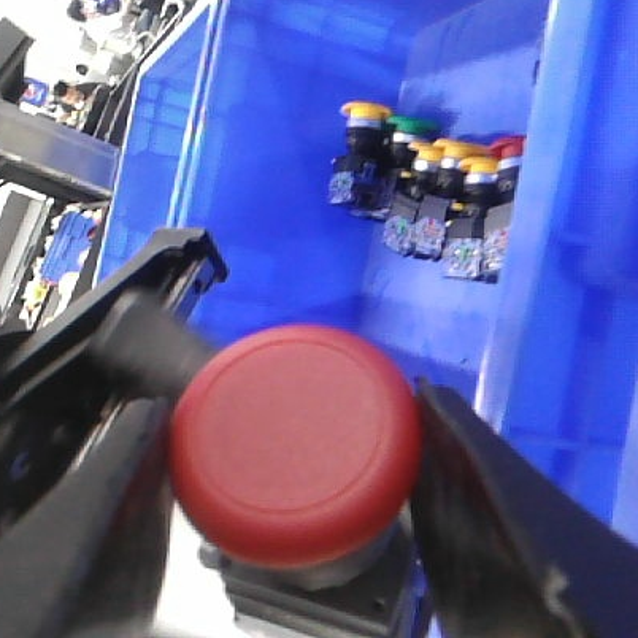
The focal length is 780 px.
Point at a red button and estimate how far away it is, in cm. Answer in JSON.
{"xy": [297, 441], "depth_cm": 10.2}
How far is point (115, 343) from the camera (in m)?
0.184
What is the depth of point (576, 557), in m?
0.072
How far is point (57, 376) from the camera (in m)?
0.183
